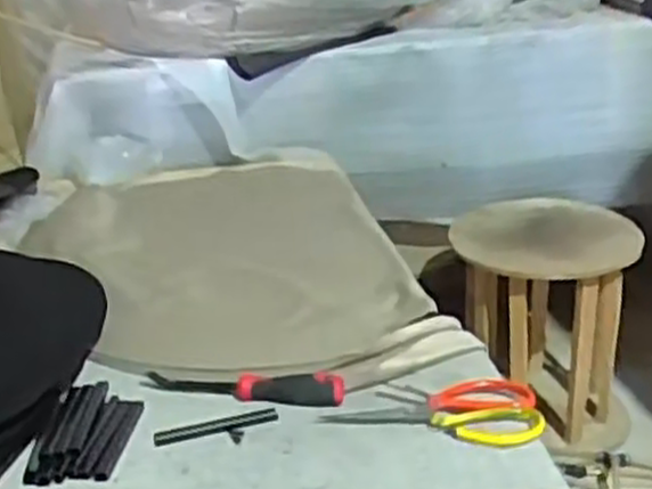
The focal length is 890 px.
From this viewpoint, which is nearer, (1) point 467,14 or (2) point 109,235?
(2) point 109,235

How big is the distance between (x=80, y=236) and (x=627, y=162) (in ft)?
3.140

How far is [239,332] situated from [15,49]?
1132 mm

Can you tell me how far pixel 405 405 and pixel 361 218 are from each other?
49.1cm

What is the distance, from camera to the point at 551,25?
1.428 meters

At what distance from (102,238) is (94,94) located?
40.4 centimetres

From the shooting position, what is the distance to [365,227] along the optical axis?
4.103ft

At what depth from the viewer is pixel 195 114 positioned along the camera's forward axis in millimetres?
1498

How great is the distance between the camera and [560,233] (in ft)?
4.724

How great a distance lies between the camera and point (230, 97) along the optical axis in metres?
1.473

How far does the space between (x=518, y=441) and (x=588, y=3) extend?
94.7 cm

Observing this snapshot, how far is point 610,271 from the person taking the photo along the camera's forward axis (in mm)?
1313

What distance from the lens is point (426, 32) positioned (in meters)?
1.441

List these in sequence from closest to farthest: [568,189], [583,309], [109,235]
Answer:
[109,235] → [583,309] → [568,189]

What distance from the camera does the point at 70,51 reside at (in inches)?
66.07

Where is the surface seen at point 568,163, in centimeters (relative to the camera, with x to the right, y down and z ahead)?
(42.7, -14.3, 156.2)

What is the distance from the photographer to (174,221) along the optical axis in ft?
4.287

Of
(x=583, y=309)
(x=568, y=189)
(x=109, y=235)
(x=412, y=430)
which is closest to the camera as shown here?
(x=412, y=430)

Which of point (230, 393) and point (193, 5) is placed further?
point (193, 5)

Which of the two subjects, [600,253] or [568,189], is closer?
[600,253]

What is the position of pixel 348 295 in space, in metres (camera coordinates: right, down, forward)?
(0.026, 0.060, 1.045)

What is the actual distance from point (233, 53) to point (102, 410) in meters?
0.781

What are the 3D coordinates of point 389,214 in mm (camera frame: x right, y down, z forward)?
(115, -54, 1615)
